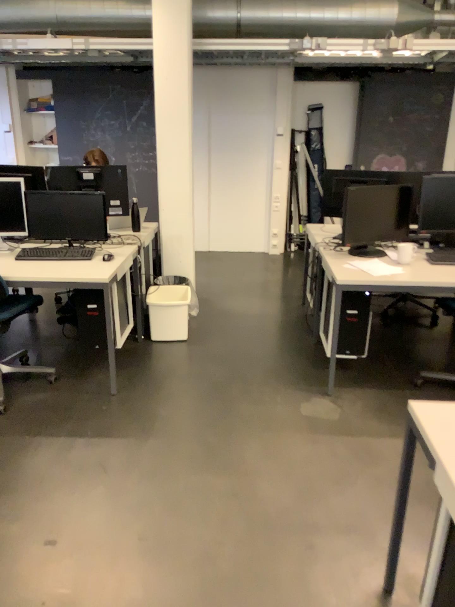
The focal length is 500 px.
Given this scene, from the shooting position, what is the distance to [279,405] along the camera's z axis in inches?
114

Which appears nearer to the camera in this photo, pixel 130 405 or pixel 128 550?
pixel 128 550

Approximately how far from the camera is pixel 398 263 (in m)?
3.05

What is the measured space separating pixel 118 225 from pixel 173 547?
280 cm

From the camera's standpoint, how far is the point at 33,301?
123 inches

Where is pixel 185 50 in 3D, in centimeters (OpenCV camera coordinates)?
(-32, -192, 390)

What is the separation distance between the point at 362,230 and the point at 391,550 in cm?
201

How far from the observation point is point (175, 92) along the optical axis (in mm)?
3889

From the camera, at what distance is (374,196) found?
320 centimetres

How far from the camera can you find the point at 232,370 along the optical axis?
10.8 ft

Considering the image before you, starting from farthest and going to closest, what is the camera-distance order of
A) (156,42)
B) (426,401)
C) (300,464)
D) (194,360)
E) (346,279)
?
1. (156,42)
2. (194,360)
3. (346,279)
4. (300,464)
5. (426,401)

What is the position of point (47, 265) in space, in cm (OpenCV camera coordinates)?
(-103, -18, 289)

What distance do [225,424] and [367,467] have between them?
0.76 metres

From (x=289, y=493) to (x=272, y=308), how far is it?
2.32 meters

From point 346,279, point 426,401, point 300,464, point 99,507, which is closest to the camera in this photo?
point 426,401

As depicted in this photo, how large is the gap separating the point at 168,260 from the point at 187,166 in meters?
0.80

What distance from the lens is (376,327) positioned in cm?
384

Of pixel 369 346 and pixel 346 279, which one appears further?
pixel 369 346

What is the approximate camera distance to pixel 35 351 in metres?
3.40

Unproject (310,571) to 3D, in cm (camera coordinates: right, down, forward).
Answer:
(30, 99, 180)

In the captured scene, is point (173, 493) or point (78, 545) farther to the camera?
point (173, 493)

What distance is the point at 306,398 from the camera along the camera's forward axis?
9.72 ft

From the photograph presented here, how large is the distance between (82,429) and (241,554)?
1143 millimetres
